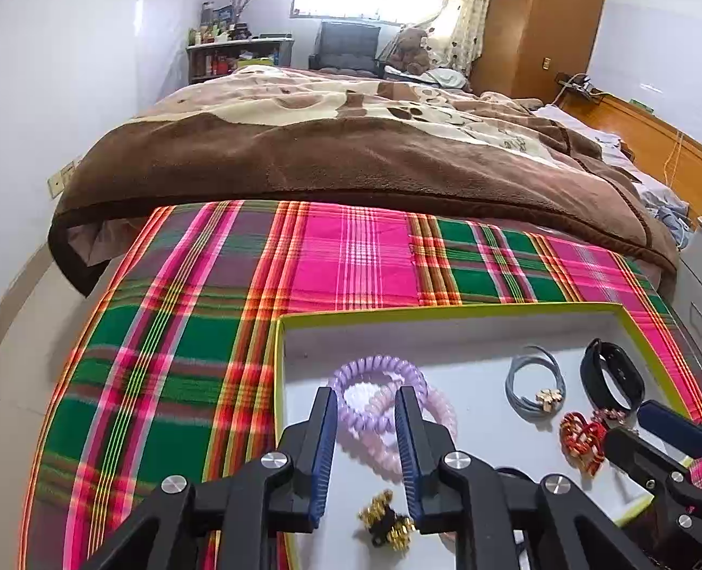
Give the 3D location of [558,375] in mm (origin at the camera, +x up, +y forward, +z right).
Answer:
(-60, 191, 143)

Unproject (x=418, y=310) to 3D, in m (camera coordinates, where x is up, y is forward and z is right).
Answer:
(-0.015, 0.188, 0.039)

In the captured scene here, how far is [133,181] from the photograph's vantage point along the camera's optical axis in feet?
1.694

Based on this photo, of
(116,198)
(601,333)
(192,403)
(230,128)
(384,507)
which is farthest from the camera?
(230,128)

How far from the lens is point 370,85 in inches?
45.47

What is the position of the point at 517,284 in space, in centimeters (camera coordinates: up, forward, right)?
(0.3, 26.8, 14.7)

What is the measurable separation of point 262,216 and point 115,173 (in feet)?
1.522

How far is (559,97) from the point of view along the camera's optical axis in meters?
1.598

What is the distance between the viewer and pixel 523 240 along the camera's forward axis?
32.8cm

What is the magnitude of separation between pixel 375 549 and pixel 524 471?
0.305ft

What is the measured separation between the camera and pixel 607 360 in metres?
0.204

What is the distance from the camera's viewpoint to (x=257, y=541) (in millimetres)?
48

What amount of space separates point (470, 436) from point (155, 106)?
960 millimetres

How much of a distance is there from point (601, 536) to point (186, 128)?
2.516 ft

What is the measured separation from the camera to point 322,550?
0.112 m

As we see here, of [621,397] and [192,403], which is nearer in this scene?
[192,403]

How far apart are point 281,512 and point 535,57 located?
2.423 m

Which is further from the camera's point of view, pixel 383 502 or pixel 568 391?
pixel 568 391

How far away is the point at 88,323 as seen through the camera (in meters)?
0.189

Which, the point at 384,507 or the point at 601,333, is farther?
the point at 601,333

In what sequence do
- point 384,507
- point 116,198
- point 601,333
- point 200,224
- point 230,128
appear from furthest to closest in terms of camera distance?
point 230,128, point 116,198, point 200,224, point 601,333, point 384,507

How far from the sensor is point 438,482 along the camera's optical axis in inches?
2.76

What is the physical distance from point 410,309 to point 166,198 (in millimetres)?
542
